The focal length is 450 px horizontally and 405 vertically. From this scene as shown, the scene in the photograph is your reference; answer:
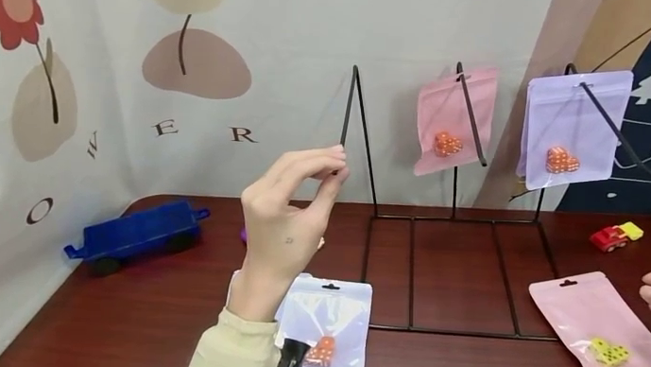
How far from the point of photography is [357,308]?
1.784 feet

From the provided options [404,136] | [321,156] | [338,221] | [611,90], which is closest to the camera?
[321,156]

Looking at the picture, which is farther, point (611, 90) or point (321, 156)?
point (611, 90)

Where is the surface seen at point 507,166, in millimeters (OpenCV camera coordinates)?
(264, -26, 627)

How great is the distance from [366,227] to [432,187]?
12.3 centimetres

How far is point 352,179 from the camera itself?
69.3 cm

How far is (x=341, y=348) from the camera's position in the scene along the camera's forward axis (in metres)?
0.507

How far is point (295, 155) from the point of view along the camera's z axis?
1.163 feet

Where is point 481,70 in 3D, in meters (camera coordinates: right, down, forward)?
(0.175, -0.141, 0.484)

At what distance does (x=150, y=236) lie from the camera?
0.657 meters

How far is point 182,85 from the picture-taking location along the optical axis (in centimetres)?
61.9

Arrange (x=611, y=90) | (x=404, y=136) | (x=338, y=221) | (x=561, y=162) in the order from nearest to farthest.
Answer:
(x=611, y=90) → (x=561, y=162) → (x=404, y=136) → (x=338, y=221)

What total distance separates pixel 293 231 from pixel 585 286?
405mm

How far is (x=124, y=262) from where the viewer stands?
0.659 meters

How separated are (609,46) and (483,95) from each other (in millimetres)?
163

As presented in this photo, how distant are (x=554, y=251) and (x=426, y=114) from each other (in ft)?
0.991

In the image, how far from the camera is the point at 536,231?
639 mm

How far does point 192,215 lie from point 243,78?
242mm

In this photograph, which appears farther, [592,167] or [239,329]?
[592,167]

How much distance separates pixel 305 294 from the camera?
56.9 centimetres

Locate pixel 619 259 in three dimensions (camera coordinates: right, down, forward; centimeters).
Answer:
(39.9, 11.5, 58.2)

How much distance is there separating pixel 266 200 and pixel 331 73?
27.8 cm

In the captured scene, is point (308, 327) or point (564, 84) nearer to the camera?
point (564, 84)
